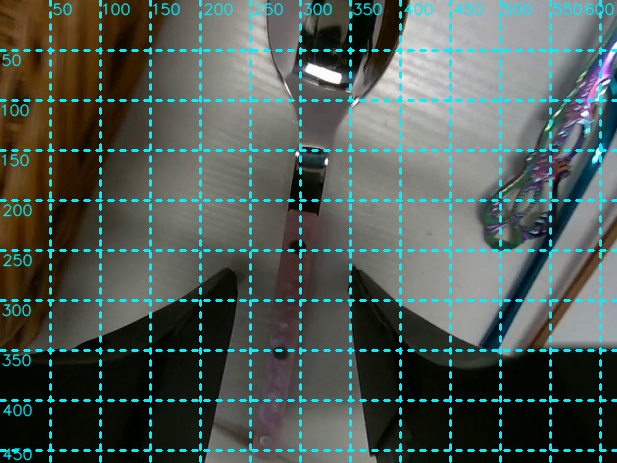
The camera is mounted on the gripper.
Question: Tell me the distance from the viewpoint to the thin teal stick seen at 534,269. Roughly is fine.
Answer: 145 mm.

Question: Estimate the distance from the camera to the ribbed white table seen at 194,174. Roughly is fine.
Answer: 139 mm.

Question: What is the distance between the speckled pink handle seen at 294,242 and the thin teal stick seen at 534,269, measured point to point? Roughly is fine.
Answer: 94 mm.

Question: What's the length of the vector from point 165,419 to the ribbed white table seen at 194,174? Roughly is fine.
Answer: 89 mm.

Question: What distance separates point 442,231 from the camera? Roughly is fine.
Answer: 144 mm.

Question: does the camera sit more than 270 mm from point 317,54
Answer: No.

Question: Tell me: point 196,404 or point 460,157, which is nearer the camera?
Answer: Point 196,404.

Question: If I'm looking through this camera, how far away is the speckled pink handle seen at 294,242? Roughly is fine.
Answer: 137 mm.

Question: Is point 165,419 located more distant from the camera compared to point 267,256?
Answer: No.

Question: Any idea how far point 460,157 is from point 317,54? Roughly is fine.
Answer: 62 mm.

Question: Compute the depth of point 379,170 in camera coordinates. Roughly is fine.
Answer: 138 mm.

